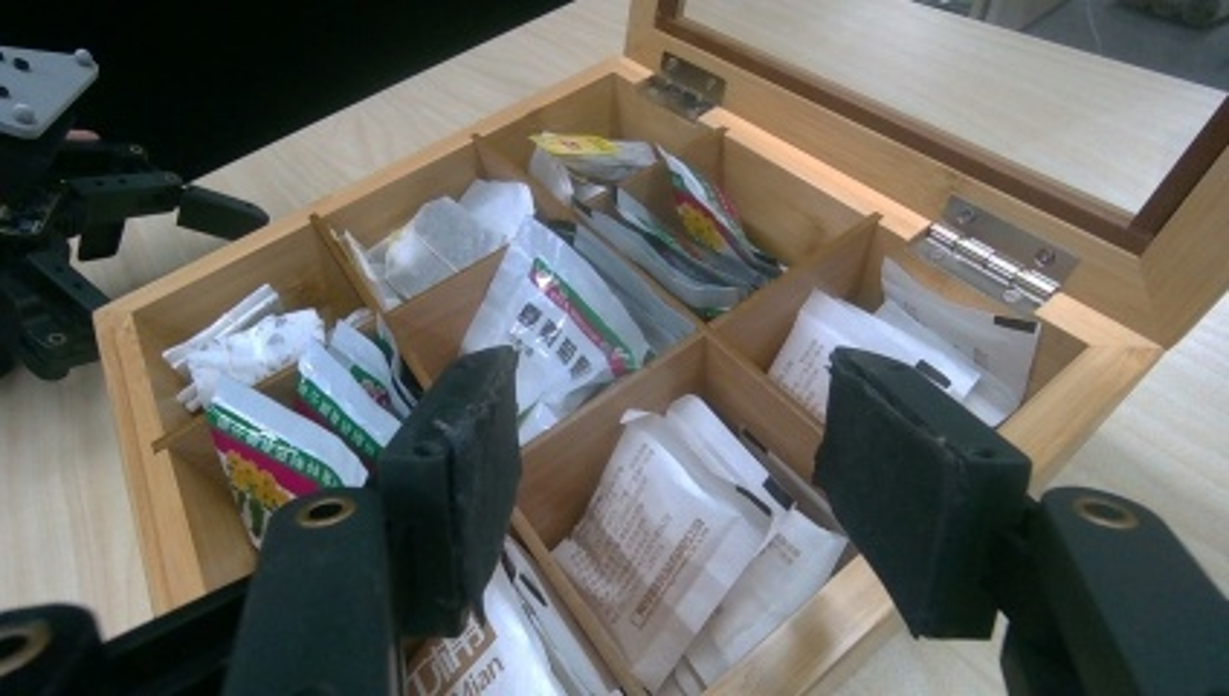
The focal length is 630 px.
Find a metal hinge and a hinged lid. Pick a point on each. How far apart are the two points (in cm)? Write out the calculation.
Metal hinge: pixel (685, 88), depth ~ 25.5 cm
Hinged lid: pixel (949, 108), depth ~ 35.0 cm
Offset in the image plane ~ 16.1 cm
Depth offset = 35.0 - 25.5 = 9.5 cm
Straight-line distance = sqrt(offset in the image plane**2 + depth offset**2) = sqrt(16.1**2 + 9.5**2) = 18.7 cm
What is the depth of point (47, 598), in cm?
23.4
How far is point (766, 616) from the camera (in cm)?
15.7
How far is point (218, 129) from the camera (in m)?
0.523
